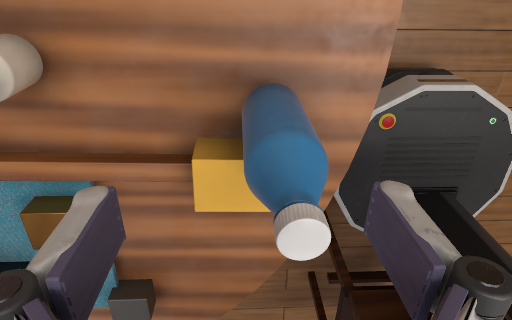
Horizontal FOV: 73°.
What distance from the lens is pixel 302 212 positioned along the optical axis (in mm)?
206

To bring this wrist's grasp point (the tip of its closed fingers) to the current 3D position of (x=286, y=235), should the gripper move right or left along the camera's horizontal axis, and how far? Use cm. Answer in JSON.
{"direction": "right", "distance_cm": 2.2}

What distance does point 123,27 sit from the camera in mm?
349

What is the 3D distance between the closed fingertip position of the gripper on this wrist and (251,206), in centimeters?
26.5

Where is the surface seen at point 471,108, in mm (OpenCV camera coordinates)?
(598, -143, 952)

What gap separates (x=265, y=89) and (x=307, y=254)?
0.202 metres

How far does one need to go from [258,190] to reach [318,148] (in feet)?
0.187

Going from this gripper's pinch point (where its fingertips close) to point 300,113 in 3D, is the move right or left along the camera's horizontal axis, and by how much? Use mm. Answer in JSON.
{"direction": "right", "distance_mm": 44}

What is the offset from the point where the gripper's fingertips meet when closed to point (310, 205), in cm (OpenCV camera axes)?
(3.8, 0.9, 7.9)

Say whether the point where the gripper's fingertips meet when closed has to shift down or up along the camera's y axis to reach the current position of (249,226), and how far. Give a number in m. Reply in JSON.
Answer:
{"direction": "down", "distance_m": 0.074}

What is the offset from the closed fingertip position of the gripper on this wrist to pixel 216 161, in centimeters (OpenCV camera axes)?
(-3.9, -1.7, 23.2)

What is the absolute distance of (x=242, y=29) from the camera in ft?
1.168

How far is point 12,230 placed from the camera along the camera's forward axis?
0.447 meters

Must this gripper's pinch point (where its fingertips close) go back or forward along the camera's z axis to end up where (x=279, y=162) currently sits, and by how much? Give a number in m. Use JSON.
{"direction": "forward", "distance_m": 0.112}

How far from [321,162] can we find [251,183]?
0.185ft

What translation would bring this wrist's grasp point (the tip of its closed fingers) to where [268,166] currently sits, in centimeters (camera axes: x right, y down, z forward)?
(1.3, -1.4, 11.6)

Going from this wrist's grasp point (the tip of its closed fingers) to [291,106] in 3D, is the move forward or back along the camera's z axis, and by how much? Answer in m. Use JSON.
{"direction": "forward", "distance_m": 0.185}

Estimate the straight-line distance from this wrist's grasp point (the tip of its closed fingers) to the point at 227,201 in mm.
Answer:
261

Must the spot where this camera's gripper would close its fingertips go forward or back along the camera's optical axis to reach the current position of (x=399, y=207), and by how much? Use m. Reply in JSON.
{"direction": "back", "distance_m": 0.019}

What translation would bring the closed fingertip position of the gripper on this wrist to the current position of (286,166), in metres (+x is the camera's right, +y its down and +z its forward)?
(0.025, -0.014, 0.109)
